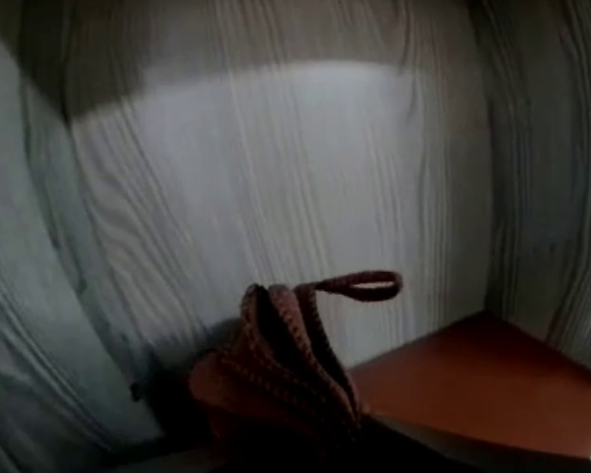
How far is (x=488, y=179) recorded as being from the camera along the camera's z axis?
14.5 centimetres

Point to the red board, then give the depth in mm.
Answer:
(491, 385), 94 mm

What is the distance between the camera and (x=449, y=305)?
160mm

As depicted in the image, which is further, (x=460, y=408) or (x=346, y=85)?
(x=346, y=85)

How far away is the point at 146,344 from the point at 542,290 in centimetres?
24.4

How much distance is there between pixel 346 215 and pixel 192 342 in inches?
4.39

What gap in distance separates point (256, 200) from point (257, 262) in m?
0.032

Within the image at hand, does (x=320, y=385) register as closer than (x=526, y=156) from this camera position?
Yes

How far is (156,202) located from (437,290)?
0.599 feet

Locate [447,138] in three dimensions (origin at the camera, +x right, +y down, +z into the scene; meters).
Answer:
(0.094, -0.068, 0.142)

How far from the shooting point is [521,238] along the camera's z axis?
0.124 metres

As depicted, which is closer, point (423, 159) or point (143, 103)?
point (143, 103)

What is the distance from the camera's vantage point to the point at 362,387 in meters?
0.126

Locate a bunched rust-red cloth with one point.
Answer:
[277, 360]

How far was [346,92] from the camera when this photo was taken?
0.420ft

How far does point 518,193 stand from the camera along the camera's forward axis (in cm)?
12.4

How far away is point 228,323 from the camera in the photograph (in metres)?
0.130

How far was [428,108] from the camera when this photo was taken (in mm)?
137

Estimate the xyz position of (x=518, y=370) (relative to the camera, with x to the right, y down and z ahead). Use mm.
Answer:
(131, 74, 95)
